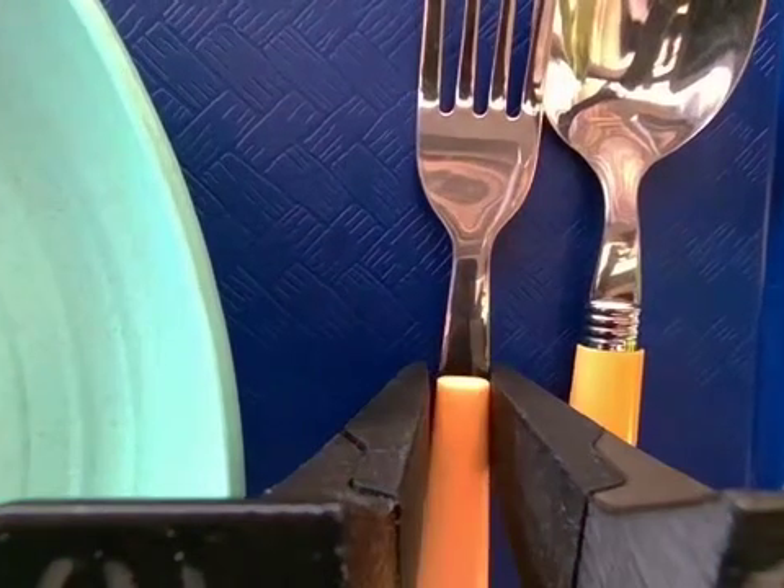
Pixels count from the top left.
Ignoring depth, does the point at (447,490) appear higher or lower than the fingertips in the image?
The point at (447,490) is lower in the image.

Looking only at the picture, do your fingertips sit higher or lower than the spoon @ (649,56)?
The fingertips are lower in the picture.

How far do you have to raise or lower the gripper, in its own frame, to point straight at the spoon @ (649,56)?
You'd move 63 mm up.

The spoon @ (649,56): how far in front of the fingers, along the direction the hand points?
Looks like 10 mm.

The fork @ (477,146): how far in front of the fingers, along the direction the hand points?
Looks like 7 mm.

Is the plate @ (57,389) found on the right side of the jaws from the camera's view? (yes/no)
No

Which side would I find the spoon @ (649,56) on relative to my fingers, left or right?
Right, that's it.

